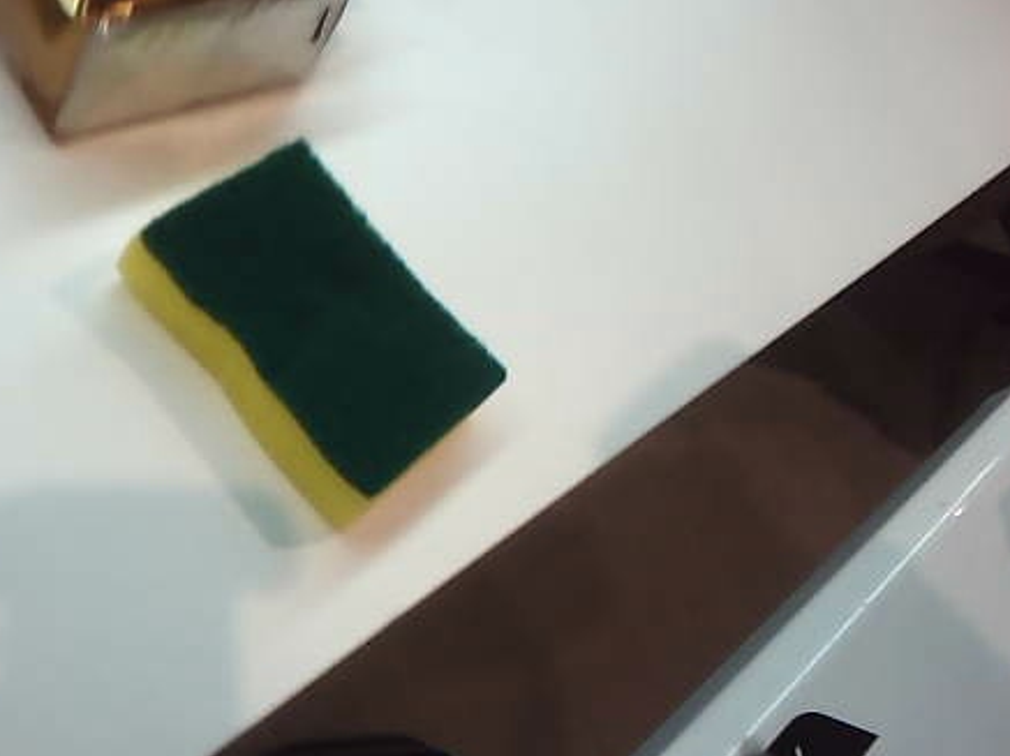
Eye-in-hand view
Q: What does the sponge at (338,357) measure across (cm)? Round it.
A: Approximately 7 cm
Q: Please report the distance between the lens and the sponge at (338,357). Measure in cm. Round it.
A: Approximately 31 cm
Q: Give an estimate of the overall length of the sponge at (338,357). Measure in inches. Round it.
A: Approximately 4 in
